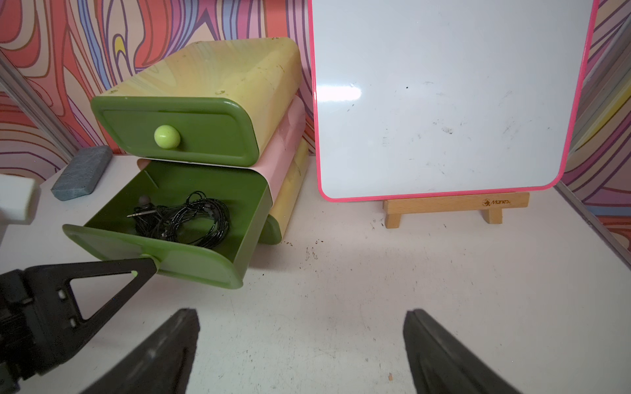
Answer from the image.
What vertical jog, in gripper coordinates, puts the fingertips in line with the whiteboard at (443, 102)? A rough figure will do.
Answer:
up by 60 mm
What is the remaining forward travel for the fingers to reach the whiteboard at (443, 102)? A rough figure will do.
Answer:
approximately 265 mm
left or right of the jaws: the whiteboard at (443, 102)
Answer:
right
